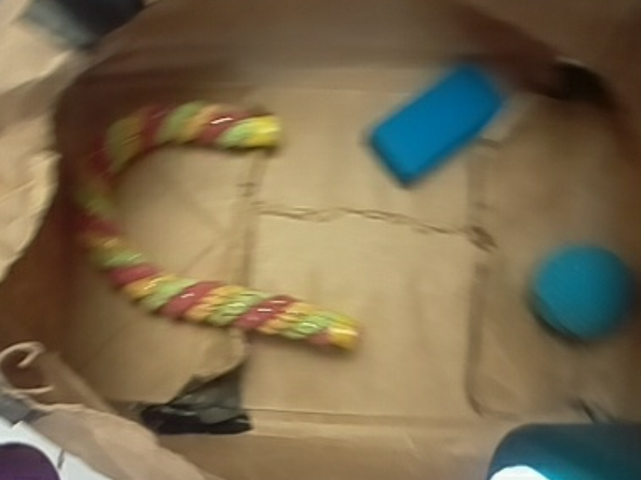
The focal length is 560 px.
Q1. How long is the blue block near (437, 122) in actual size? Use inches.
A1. 2.6 inches.

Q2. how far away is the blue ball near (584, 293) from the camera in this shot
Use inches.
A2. 8.9 inches.

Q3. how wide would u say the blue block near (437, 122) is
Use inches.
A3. 1.2 inches.

